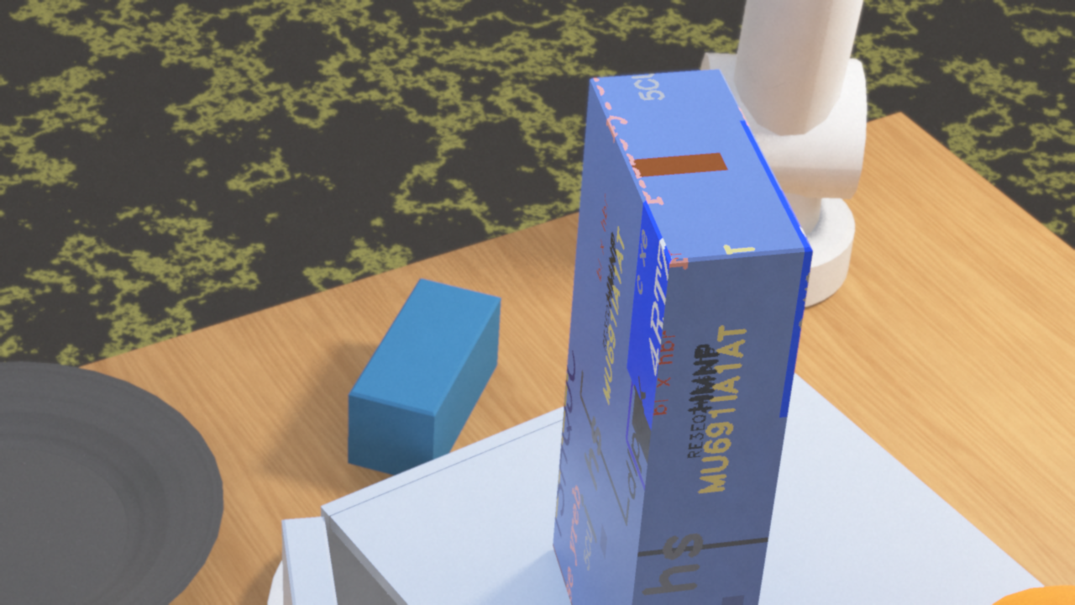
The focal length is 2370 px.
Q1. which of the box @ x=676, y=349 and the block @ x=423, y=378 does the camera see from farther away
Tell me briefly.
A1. The block, by depth.

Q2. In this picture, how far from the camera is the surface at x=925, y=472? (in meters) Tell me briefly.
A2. Roughly 1.21 m.

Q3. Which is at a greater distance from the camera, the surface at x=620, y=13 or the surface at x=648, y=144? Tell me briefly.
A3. The surface at x=620, y=13 sits farther back.

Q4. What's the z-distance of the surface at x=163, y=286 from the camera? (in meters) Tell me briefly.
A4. I'd estimate 2.50 m.

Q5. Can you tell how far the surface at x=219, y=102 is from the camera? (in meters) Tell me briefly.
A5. Maybe 2.79 m.

